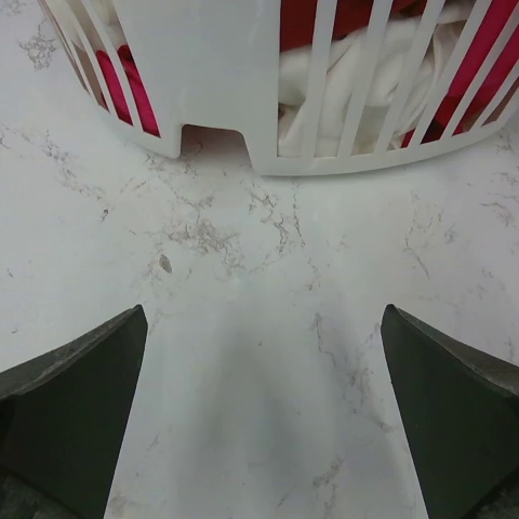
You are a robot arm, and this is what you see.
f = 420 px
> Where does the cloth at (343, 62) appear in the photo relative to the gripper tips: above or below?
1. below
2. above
2
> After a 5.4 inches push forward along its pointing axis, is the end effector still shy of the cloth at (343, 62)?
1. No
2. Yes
1
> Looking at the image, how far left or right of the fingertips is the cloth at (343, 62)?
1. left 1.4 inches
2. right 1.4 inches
2
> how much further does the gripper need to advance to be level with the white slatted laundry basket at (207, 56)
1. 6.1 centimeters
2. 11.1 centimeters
2
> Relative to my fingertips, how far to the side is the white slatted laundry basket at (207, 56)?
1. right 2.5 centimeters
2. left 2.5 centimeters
2
